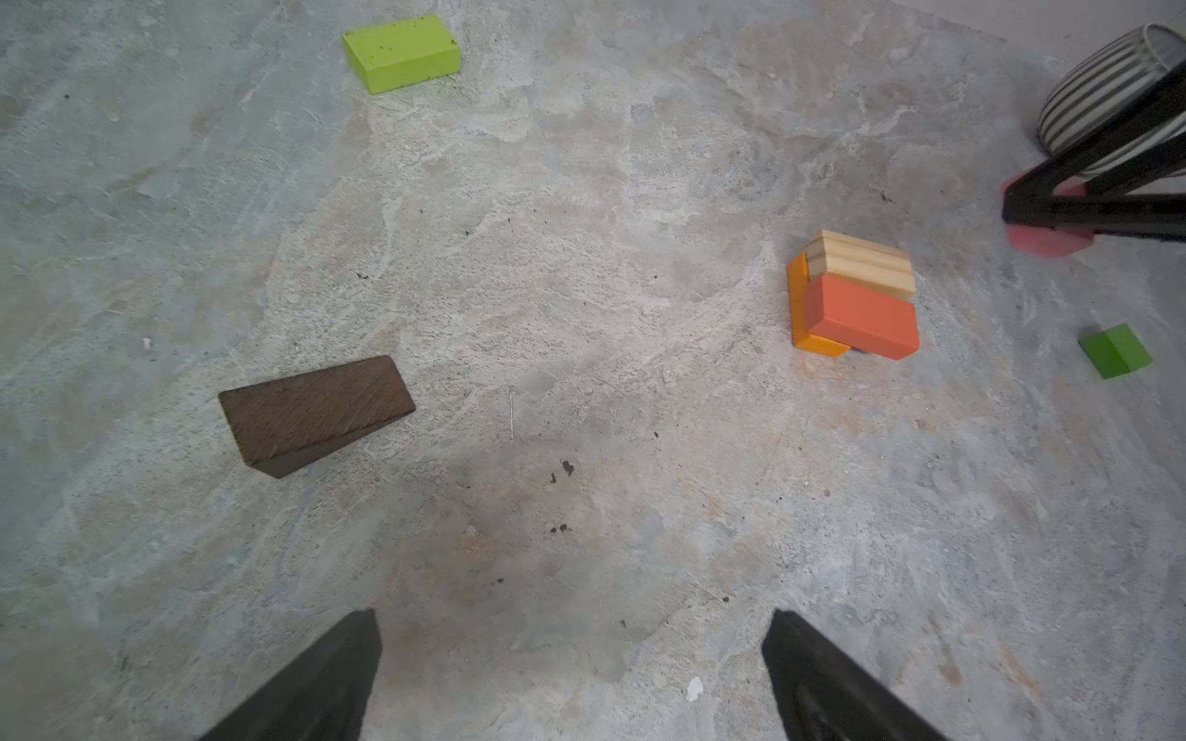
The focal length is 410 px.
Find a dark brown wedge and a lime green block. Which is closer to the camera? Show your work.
Dark brown wedge: pixel (314, 411), depth ≈ 16.8 cm
Lime green block: pixel (400, 53), depth ≈ 24.4 cm
Compare the depths: 16.8 < 24.4
Closer to the camera: dark brown wedge
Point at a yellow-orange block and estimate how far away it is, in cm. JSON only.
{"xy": [799, 301], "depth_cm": 25.4}
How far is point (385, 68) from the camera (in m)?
0.240
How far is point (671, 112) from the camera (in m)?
0.300
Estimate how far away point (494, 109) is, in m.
0.265
